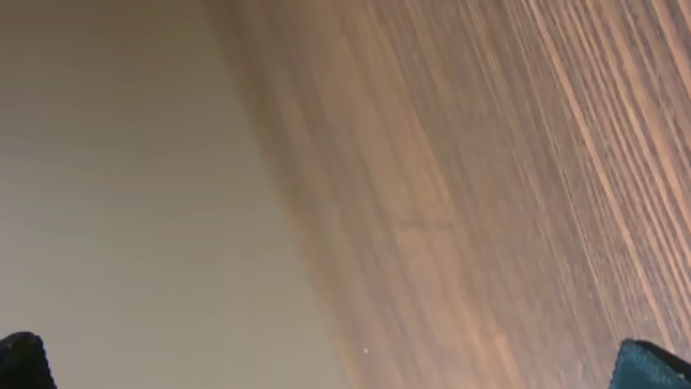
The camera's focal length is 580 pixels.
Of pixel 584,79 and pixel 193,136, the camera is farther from pixel 193,136.
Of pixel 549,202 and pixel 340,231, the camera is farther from pixel 340,231.
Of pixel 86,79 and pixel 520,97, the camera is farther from pixel 86,79.
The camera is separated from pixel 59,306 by 60.6 cm.
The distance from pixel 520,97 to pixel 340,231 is 31.2 cm.
